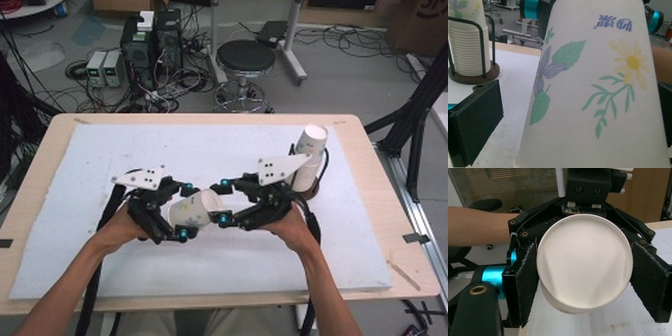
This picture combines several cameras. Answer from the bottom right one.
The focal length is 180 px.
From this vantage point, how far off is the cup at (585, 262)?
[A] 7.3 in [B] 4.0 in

B

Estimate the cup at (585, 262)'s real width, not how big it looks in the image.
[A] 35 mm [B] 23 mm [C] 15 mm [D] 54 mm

D

